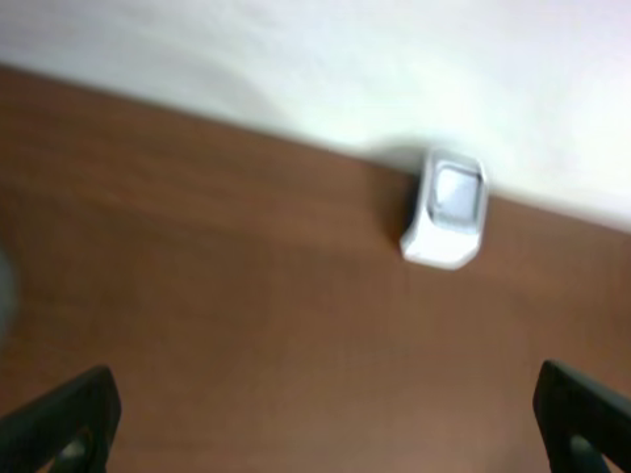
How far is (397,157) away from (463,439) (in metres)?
0.385

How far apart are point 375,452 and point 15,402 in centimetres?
36.1

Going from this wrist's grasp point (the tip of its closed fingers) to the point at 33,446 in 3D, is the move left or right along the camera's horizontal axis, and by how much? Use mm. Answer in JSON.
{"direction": "left", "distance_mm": 48}

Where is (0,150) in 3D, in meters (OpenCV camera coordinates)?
(-0.350, -0.096, 0.483)

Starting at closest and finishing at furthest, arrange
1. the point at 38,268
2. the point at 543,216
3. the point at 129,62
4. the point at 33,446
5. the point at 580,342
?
the point at 33,446
the point at 38,268
the point at 129,62
the point at 580,342
the point at 543,216

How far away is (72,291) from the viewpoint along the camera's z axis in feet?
1.471

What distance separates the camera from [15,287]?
434 millimetres

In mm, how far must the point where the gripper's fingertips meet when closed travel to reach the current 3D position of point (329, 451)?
412

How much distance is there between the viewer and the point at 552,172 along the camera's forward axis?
2.033 feet

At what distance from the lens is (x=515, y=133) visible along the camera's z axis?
553 mm

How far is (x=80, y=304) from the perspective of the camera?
1.462 feet

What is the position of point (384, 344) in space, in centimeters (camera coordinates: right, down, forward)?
(8.5, 13.3, 52.2)

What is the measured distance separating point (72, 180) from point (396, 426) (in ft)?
1.526

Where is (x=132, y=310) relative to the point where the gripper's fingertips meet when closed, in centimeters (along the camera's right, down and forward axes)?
(-19.6, 4.5, 36.2)

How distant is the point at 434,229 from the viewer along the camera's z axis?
53.3 cm

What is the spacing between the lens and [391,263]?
1.866 feet

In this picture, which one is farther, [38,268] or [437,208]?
[437,208]

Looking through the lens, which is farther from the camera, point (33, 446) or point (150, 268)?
point (150, 268)

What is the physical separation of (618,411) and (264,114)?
552 millimetres

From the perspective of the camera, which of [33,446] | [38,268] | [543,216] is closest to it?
[33,446]

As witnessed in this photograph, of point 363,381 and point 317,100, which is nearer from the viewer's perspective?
point 363,381

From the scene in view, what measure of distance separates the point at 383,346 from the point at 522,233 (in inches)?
12.24

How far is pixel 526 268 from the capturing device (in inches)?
24.90

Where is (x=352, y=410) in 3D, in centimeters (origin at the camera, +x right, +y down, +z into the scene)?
(4.3, 19.7, 48.0)

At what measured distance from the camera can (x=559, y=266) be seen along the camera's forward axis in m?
0.654

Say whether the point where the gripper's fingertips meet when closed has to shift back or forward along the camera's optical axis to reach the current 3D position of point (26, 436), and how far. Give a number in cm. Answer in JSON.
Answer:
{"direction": "back", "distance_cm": 2.7}

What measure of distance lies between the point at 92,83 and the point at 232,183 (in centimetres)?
21.7
